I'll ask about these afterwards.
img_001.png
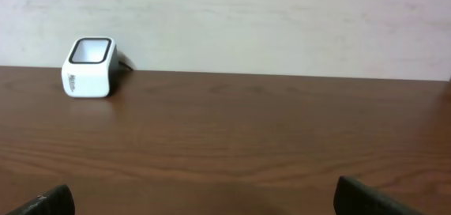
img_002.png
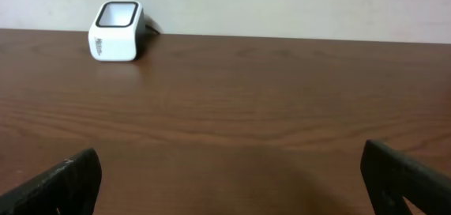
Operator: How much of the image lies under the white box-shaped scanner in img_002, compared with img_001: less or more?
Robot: More.
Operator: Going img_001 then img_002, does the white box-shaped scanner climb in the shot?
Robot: Yes.
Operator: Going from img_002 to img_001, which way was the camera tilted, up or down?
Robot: Up.
